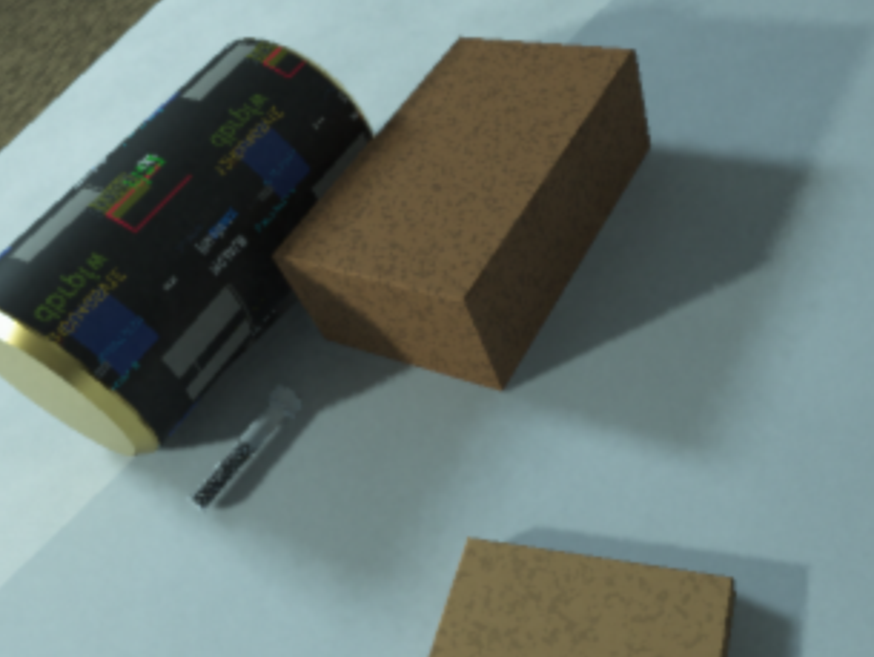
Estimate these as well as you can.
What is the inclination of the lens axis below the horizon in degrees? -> 45
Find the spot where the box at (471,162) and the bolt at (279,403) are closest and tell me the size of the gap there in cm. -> 2
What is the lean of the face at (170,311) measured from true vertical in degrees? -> 20
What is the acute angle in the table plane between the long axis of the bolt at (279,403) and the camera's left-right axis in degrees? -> 53
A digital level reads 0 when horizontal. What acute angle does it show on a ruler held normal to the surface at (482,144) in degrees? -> 90
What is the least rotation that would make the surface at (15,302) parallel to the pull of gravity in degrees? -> 72
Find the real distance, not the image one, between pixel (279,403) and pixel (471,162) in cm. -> 9
